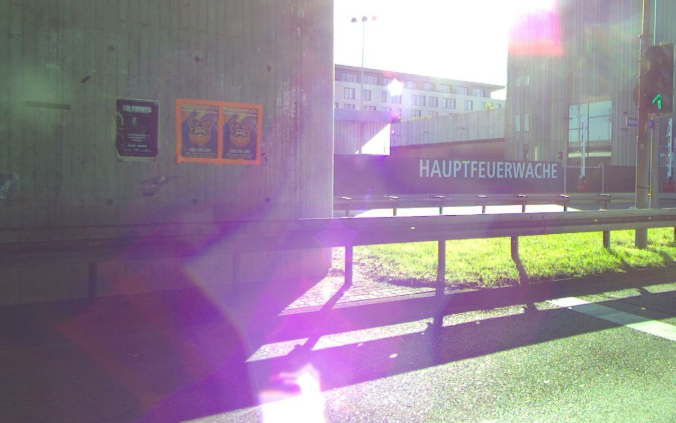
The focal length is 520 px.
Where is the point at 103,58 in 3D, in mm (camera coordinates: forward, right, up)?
(5308, -2334, 1482)

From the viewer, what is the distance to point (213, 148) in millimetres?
5889

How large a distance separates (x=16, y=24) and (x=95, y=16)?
2.20 feet

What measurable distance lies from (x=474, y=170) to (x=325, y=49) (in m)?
28.4

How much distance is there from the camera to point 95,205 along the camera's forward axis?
17.7 ft

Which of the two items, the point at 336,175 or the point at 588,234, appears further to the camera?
the point at 336,175

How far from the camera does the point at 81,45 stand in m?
5.25

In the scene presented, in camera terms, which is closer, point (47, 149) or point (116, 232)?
point (116, 232)

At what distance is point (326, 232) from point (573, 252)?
3.94m

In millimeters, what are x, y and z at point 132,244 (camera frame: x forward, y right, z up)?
(4782, -1804, -266)

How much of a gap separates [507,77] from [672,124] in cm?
1819

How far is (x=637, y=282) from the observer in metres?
6.65

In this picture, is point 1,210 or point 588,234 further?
point 588,234

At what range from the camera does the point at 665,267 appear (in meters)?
7.47

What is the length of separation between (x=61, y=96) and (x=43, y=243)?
154 centimetres

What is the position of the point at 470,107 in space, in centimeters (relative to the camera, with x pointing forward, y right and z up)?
(6266, 1637, 1236)

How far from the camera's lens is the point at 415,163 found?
31.5 m

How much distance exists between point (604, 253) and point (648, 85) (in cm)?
319

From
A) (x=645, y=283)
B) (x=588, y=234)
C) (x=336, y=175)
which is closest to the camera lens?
(x=645, y=283)

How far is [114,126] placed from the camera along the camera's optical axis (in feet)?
17.9

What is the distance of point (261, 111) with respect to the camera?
6107 mm

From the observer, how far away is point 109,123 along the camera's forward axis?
211 inches

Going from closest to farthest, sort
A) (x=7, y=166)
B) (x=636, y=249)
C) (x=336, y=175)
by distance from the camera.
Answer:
(x=7, y=166) < (x=636, y=249) < (x=336, y=175)
